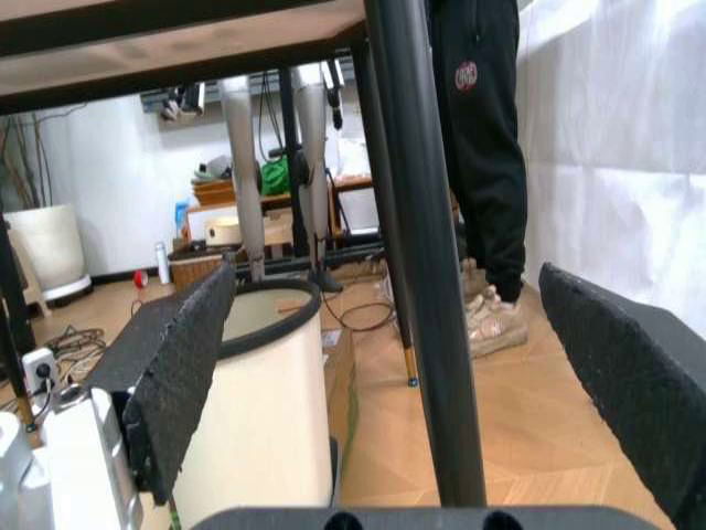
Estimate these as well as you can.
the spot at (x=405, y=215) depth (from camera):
298 millimeters
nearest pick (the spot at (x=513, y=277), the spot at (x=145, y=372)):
the spot at (x=145, y=372)
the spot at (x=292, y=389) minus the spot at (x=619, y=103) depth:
-563 millimeters
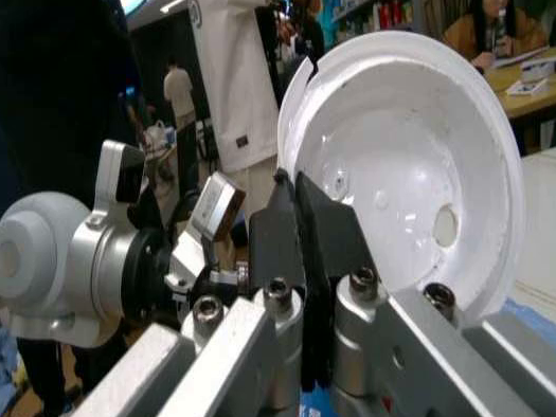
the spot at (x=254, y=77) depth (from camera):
1259 millimeters
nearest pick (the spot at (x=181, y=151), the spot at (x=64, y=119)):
the spot at (x=64, y=119)
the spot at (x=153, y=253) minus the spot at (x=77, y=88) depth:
-729 millimeters
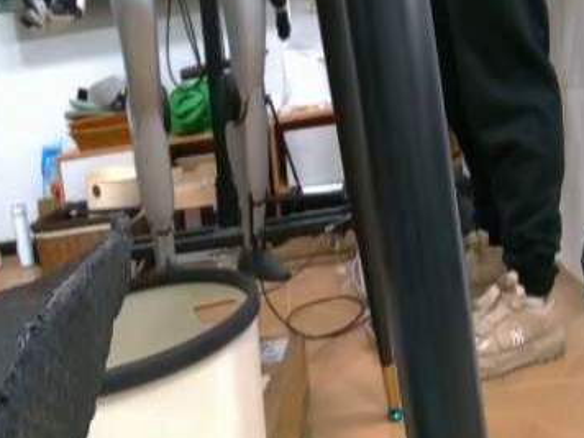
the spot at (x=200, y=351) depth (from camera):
363 millimeters
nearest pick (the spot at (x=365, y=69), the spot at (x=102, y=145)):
the spot at (x=365, y=69)
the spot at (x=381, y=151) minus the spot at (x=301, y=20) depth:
-2168 millimeters
